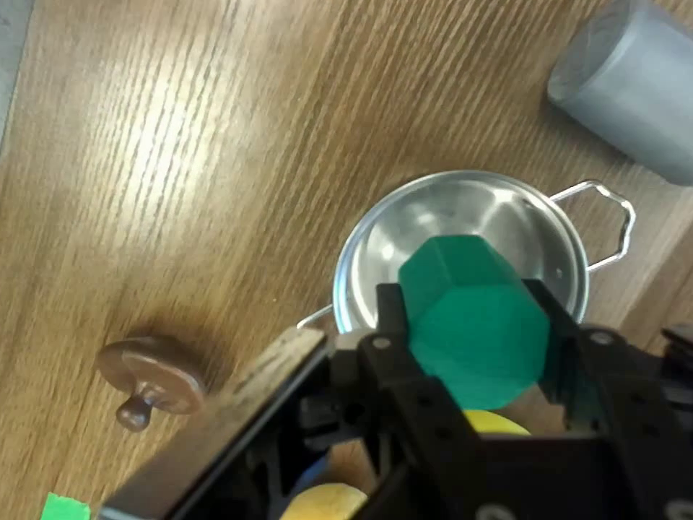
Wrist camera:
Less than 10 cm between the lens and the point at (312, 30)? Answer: No.
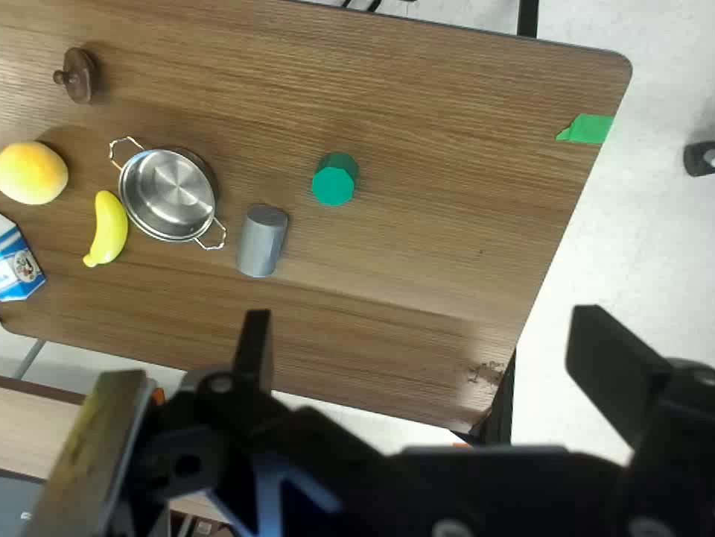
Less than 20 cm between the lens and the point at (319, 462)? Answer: Yes.
